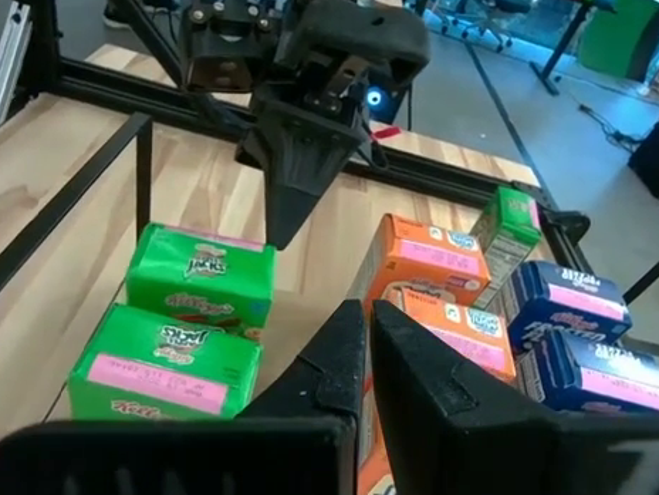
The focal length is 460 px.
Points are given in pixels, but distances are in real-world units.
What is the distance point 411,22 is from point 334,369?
7.79 inches

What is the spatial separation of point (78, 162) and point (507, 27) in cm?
481.3

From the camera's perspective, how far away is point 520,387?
0.292m

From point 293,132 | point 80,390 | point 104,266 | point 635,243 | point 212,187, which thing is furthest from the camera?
point 635,243

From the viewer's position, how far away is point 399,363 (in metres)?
0.077

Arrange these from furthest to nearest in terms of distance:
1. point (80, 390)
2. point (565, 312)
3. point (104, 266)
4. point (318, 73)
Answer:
point (104, 266) > point (565, 312) > point (318, 73) > point (80, 390)

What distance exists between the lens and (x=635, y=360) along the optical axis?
27.4cm

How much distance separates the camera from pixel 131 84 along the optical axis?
63.9 centimetres

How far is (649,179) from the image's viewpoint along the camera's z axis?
129.62 inches

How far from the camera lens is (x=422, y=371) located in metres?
0.071

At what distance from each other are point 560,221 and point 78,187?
2.088ft

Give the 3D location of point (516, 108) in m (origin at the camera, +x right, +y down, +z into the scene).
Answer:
(1.513, -1.121, 3.715)

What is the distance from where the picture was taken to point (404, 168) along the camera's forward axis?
0.687 metres

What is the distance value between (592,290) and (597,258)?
7.878ft

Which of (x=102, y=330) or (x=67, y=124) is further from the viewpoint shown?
(x=67, y=124)

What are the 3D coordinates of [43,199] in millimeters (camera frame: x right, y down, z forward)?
(-289, -48, 464)

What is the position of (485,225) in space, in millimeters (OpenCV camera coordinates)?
(168, -24, 497)

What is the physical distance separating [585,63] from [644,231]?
2314 mm

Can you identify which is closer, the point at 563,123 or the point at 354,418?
the point at 354,418

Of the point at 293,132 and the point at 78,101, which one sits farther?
the point at 78,101

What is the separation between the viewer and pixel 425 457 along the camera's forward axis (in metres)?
0.066

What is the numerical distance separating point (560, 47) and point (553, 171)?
1904mm

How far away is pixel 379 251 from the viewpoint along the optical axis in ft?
1.030
